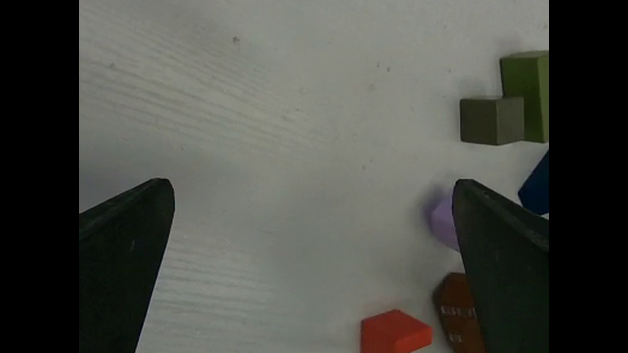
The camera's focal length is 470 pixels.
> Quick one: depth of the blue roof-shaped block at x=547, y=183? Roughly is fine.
Roughly 34 cm.
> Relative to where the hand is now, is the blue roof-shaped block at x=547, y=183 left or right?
Right.
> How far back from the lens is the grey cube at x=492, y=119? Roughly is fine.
29 cm or so.
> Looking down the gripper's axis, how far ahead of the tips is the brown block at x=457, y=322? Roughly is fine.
Something like 3 cm.
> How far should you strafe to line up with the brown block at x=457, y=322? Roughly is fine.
I'd say 9 cm right.
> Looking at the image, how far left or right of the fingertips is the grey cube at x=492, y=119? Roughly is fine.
Estimate: 11 cm right.
